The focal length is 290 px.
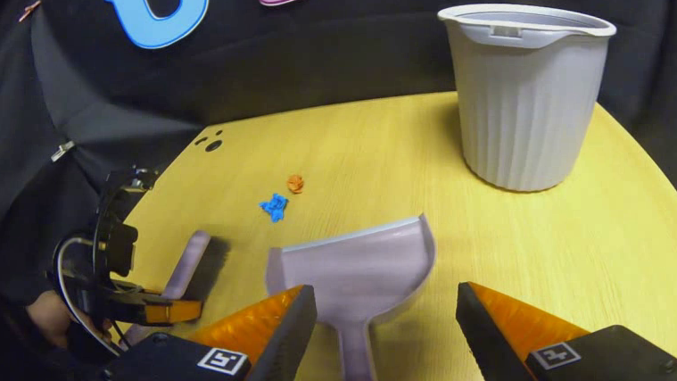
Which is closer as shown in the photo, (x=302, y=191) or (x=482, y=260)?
(x=482, y=260)

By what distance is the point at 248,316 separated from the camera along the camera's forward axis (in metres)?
0.12

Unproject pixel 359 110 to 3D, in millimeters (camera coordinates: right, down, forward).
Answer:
(45, -214, 646)

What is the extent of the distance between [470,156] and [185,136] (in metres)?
0.85

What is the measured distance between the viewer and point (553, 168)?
11.12 inches

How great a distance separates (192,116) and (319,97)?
0.42 meters

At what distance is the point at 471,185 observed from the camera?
378 mm

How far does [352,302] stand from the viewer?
29.3 cm

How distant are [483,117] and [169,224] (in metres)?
0.59

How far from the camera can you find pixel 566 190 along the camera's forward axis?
11.88 inches

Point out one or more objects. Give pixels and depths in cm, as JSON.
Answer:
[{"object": "garbage bin", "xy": [528, 97], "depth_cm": 22.6}, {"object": "dustpan", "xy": [354, 276], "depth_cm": 31.9}]

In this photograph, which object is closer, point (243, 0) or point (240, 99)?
point (243, 0)

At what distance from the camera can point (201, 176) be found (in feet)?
2.04

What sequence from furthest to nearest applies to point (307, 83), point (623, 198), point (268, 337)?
point (307, 83) → point (623, 198) → point (268, 337)

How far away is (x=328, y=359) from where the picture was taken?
253 millimetres

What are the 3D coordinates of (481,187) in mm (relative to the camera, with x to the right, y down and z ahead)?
(200, -1, 367)

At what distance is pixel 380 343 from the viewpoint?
0.823 feet

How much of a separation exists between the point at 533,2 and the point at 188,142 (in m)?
1.05
